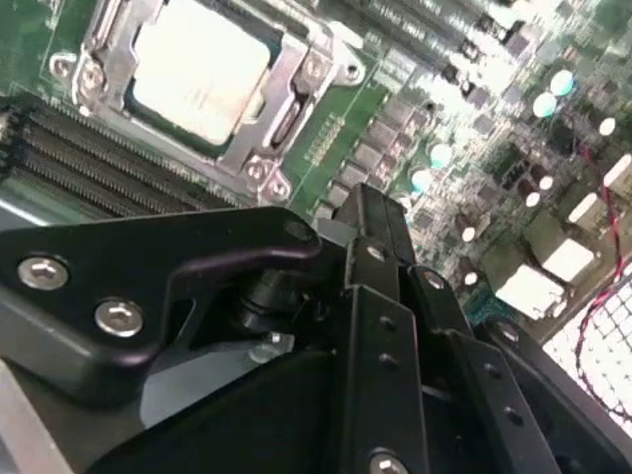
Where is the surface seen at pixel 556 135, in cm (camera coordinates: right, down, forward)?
(9.2, -3.9, 19.9)

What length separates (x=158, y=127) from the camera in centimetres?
21.0

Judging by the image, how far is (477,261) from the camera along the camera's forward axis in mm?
233

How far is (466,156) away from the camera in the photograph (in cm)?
21.2

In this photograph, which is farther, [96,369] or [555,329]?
[555,329]

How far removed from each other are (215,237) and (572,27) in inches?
6.32

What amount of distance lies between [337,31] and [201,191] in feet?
0.283

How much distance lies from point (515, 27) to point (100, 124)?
0.525 feet

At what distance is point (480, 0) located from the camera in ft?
0.598

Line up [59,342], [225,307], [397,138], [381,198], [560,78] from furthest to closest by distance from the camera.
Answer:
1. [397,138]
2. [560,78]
3. [381,198]
4. [225,307]
5. [59,342]

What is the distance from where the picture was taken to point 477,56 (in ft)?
0.600

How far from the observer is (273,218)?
110mm

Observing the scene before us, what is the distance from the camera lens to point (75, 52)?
0.203 metres

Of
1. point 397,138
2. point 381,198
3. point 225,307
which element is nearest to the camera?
point 225,307

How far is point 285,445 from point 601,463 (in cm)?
5.9

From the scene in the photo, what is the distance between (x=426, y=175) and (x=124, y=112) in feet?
0.394

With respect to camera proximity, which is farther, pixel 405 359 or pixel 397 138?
pixel 397 138

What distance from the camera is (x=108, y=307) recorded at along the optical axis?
2.81 inches

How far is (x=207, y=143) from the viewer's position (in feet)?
0.690

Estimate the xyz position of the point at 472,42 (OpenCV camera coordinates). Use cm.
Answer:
(5.6, -6.9, 18.6)

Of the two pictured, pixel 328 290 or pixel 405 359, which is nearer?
pixel 405 359

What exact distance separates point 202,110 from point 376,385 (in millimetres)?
153

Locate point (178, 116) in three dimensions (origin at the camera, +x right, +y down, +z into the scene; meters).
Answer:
(-0.052, -0.046, 0.204)
